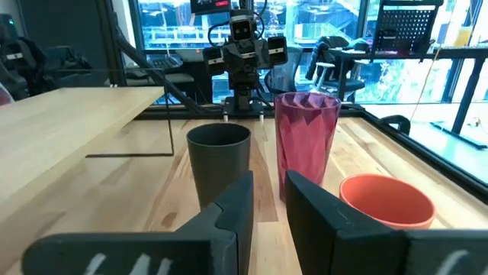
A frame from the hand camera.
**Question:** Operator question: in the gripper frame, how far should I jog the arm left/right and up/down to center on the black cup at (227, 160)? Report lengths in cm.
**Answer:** 3.3 cm to the left, 6.0 cm down

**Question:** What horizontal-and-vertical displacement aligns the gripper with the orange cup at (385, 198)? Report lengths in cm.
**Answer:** 13.2 cm to the right, 9.3 cm down

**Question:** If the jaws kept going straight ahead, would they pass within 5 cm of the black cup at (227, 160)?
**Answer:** no

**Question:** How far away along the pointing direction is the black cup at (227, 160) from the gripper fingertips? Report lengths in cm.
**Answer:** ~14.6 cm

